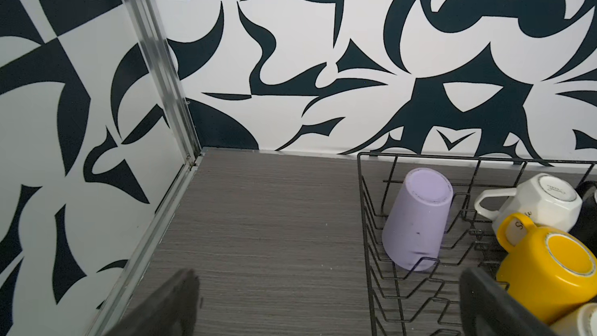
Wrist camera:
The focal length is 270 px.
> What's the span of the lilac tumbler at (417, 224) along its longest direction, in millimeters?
145 mm or so.
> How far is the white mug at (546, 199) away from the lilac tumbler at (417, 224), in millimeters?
186 mm or so.
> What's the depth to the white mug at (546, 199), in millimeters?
It's roughly 372 mm from the lens.
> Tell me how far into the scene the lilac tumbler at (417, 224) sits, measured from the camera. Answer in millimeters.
I'd say 355 mm.
